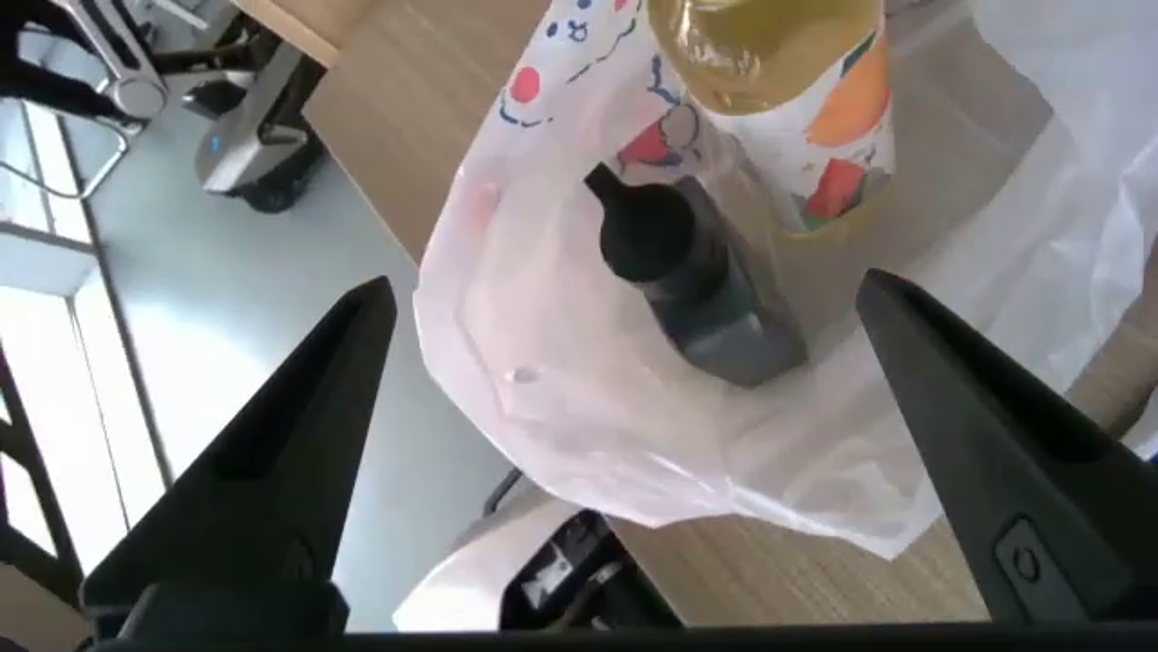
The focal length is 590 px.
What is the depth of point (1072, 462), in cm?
7.3
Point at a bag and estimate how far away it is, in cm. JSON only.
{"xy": [1015, 220], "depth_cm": 22.6}
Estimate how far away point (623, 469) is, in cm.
22.0
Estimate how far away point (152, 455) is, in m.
1.768
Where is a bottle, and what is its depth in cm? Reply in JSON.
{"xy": [664, 241], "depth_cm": 17.2}
